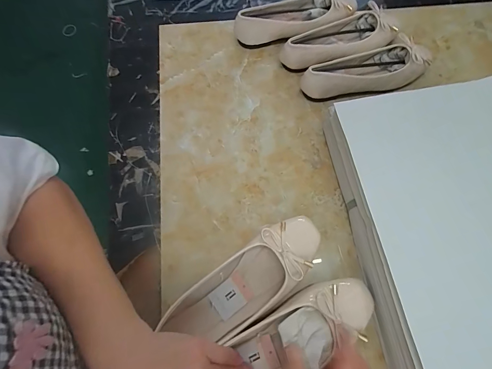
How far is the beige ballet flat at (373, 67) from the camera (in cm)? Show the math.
Opposite edges: (305, 96), (427, 50)
Physical size ≈ 22.6 cm
Size in the image = √((427 − 305)² + (96 − 50)²) = 130 px
Focal length ≈ 290 px
Distance from the camera = focal length × physical size / size in the image = 290 × 22.6 / 130 = 50.4 cm
